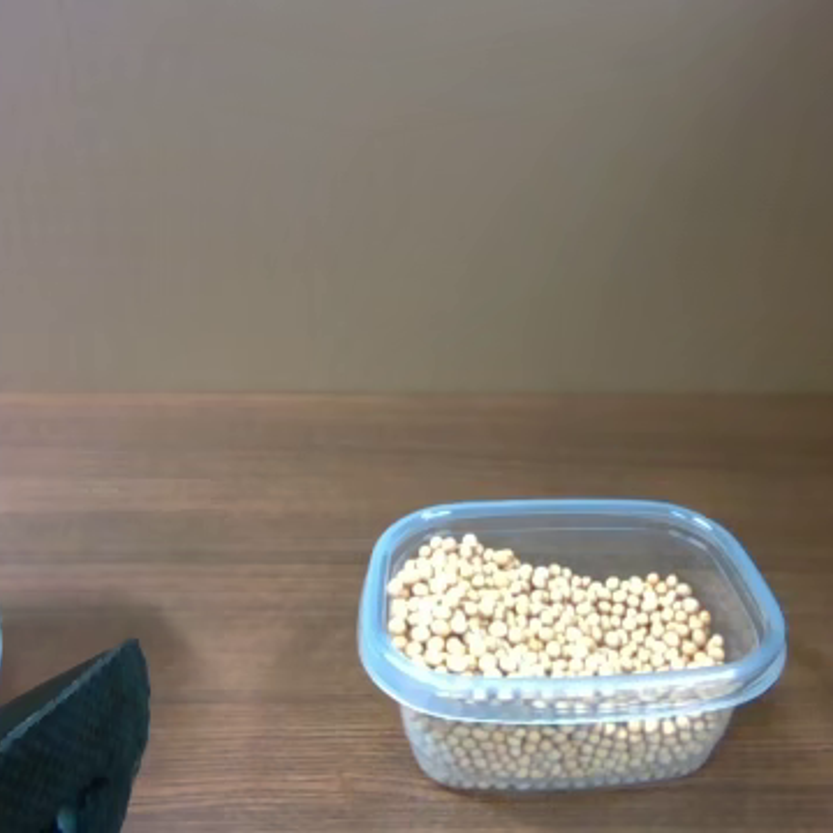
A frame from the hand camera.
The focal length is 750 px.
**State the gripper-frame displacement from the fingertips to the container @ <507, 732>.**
Left by 0.002 m, down by 0.139 m and forward by 0.121 m.

